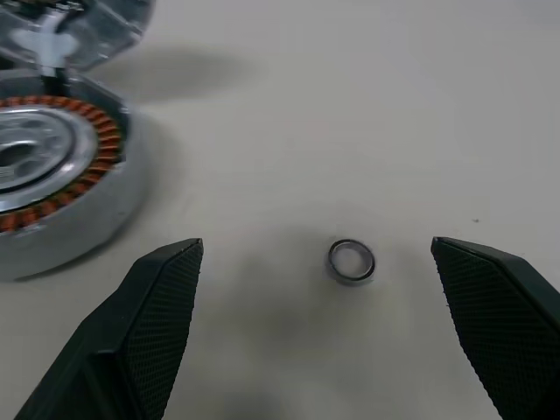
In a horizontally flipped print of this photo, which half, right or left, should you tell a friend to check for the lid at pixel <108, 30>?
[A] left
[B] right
B
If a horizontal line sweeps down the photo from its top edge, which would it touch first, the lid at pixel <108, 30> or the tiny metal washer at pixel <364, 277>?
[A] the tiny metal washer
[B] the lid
B
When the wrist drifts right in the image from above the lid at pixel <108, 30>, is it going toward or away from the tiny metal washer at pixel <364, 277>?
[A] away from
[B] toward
B
